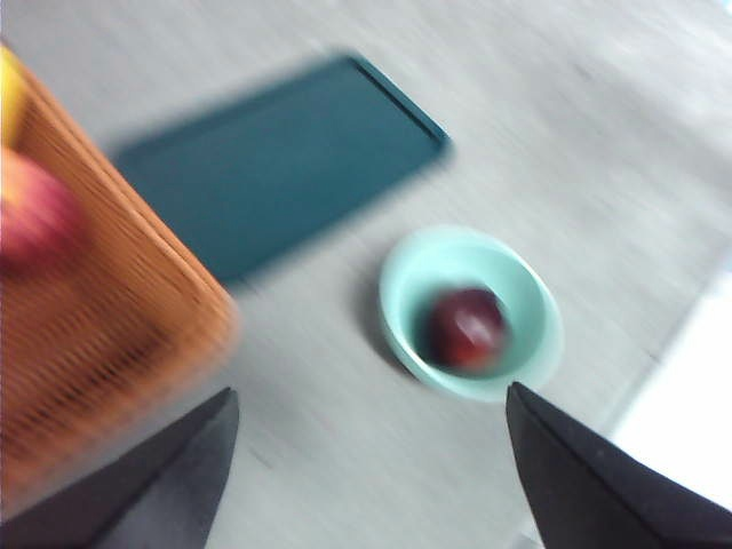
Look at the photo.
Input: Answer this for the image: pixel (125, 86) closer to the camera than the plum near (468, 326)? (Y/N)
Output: N
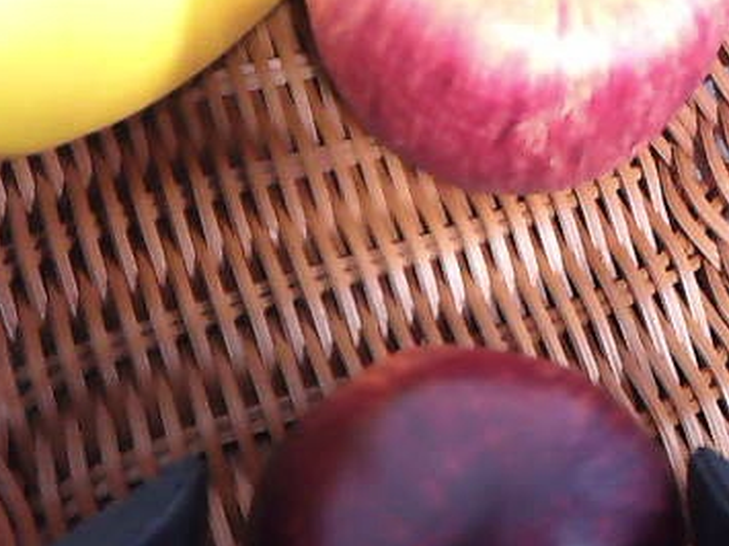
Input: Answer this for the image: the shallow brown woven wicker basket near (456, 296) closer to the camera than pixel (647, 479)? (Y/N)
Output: N
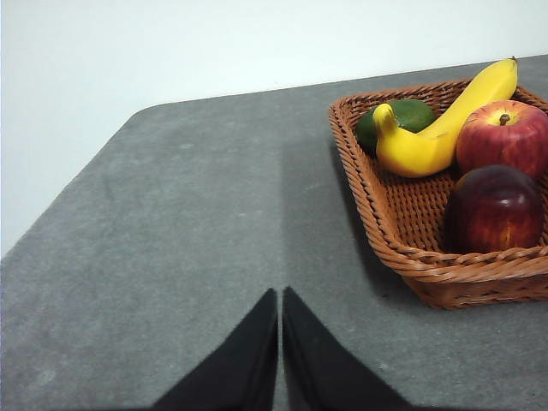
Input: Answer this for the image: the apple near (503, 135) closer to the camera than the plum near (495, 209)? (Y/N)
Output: N
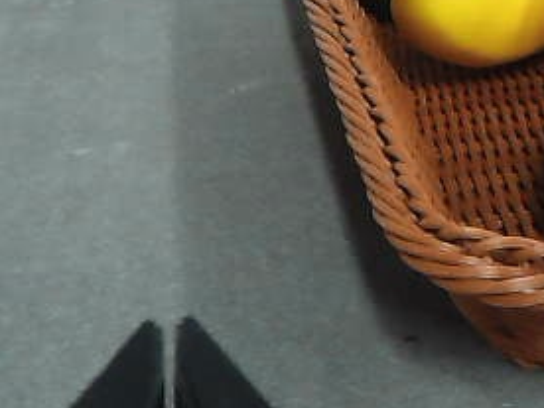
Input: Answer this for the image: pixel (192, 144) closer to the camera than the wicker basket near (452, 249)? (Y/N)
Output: N
